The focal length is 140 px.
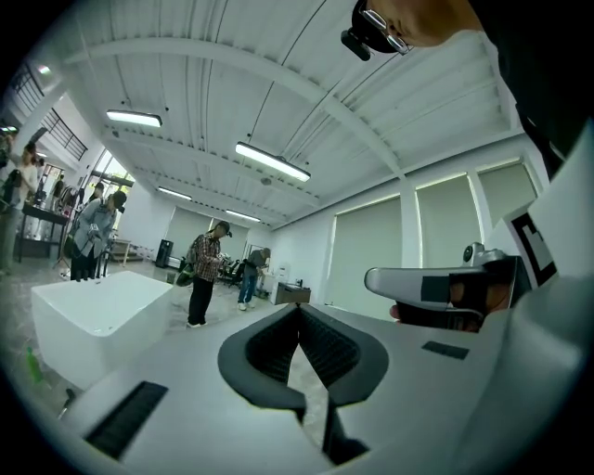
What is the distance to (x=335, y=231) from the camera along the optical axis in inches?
124.84

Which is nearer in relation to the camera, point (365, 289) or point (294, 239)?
point (365, 289)

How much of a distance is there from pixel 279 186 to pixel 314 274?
2.14 metres

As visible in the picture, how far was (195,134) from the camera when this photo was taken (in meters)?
1.75

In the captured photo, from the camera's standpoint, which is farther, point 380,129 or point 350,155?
point 350,155

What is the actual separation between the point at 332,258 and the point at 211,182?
146.66 inches

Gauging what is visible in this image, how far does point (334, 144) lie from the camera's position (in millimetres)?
1781

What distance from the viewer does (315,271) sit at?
3.20 m

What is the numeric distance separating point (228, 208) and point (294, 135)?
3.61 meters

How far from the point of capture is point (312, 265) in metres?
3.35

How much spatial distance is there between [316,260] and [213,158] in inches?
121.95

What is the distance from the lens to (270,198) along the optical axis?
3917 mm

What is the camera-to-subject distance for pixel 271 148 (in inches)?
80.72

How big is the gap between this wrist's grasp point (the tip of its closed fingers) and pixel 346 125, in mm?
1823

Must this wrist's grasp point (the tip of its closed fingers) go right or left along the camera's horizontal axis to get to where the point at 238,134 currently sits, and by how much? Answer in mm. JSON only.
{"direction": "left", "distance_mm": 910}

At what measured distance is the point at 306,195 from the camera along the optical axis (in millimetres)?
3253

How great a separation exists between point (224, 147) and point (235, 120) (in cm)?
71.4

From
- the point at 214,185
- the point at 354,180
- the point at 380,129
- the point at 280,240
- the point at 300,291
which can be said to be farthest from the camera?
the point at 280,240

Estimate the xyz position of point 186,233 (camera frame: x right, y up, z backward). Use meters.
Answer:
(-3.877, 0.100, -4.155)

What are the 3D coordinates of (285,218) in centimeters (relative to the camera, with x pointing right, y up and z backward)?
(-42.9, 64.5, -504.0)

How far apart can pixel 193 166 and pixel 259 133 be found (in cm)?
211.0

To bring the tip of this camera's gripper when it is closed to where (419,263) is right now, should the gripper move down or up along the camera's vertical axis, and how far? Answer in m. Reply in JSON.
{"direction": "down", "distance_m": 0.294}

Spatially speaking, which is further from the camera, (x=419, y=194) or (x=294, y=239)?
(x=294, y=239)

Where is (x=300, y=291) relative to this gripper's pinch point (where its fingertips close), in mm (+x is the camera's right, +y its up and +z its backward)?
(58, -1170, -2847)

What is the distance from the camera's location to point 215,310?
2410mm

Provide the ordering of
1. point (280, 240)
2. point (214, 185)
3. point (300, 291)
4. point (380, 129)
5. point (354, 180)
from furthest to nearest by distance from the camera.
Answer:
point (280, 240) > point (214, 185) > point (300, 291) > point (354, 180) > point (380, 129)

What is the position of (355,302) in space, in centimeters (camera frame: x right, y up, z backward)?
(101.5, -117.6, -223.0)
